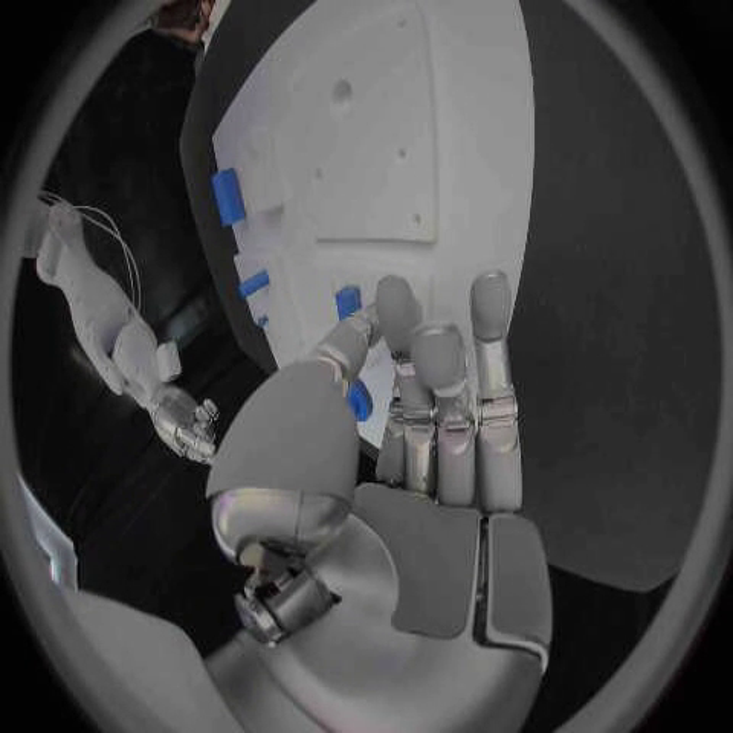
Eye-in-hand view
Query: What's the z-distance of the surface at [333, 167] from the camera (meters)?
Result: 0.116 meters
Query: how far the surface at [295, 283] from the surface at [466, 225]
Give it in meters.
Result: 0.182 meters
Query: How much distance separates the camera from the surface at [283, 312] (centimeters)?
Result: 24.7 centimeters
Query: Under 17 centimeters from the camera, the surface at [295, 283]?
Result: No
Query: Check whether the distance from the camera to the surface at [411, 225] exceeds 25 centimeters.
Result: No
